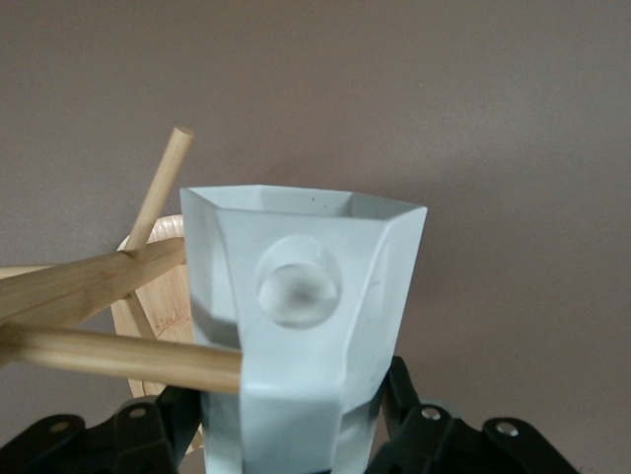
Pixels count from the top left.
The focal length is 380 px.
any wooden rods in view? Yes, there are several on the left side.
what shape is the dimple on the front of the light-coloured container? It's round.
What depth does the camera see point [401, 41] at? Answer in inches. Approx. 14.3 inches.
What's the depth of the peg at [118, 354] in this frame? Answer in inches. Approx. 3.7 inches.
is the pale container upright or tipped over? upright
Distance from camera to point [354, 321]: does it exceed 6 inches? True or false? False.
